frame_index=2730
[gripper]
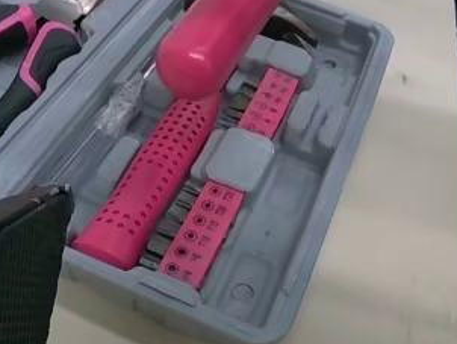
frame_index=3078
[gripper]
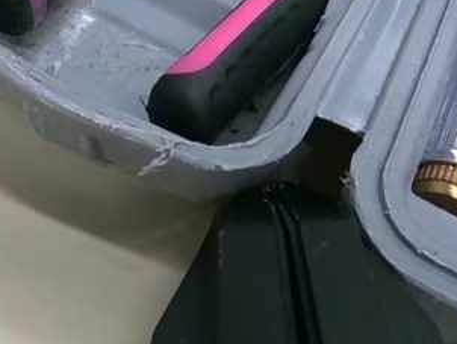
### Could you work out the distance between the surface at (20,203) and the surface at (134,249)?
20 mm

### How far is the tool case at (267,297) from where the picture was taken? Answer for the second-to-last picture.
219 mm

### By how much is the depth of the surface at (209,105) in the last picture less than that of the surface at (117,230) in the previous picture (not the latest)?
130 mm

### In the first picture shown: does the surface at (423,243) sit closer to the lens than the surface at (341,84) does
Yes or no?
yes

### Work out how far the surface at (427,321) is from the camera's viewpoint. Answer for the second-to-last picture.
232 mm

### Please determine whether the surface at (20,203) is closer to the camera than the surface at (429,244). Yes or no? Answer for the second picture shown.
no

